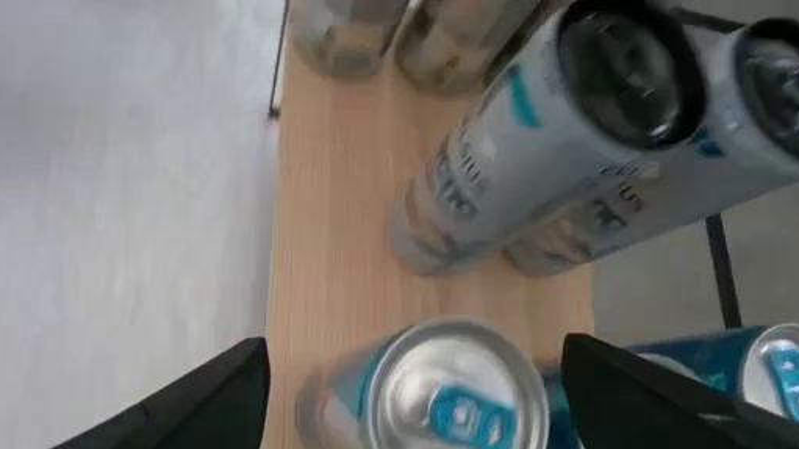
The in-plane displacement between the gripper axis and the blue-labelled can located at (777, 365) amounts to 12.8 centimeters to the right and 3.0 centimeters down.
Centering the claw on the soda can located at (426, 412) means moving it 0.6 centimeters to the right and 2.4 centimeters down.
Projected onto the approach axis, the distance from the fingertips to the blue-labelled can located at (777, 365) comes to 5.2 centimeters.
